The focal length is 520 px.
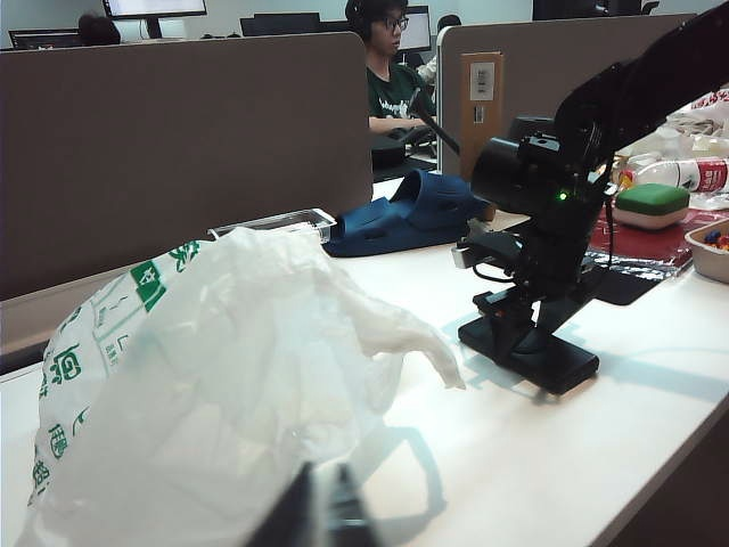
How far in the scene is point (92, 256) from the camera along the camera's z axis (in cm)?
74.4

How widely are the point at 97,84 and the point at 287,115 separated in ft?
0.940

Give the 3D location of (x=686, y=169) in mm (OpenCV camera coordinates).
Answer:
(633, -215, 1055)

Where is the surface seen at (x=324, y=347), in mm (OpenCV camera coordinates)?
(-35, 51, 364)

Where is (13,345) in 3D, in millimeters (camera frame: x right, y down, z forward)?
(-465, 91, 669)

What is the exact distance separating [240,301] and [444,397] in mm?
278

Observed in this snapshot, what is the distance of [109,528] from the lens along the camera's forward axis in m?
0.291

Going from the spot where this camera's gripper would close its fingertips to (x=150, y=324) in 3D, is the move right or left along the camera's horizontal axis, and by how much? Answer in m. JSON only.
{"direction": "left", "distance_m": 0.120}

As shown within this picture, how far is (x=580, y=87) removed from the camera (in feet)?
1.357

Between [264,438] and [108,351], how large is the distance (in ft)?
0.442

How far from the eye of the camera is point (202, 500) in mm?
315

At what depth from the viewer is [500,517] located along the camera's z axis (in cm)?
38.1

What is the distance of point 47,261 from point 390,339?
62.7 cm

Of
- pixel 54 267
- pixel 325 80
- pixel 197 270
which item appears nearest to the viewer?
pixel 197 270

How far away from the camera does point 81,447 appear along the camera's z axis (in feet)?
0.952

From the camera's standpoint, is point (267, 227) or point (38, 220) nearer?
point (38, 220)

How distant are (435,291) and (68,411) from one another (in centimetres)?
48.2

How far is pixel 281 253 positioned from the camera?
290 mm

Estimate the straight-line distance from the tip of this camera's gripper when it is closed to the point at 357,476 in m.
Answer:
0.354

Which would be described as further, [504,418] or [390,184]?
[390,184]

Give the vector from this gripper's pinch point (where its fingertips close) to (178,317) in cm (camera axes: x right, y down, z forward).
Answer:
(-10.6, -1.3, 21.0)

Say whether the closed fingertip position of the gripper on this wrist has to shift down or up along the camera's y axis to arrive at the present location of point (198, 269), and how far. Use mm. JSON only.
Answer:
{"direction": "up", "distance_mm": 41}

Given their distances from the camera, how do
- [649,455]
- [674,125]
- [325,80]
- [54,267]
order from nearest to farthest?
[649,455] < [54,267] < [325,80] < [674,125]

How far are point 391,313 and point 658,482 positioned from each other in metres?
0.283

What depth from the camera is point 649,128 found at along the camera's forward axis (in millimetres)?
394

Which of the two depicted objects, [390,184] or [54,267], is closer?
[54,267]

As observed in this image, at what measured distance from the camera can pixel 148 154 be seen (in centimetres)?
75.0
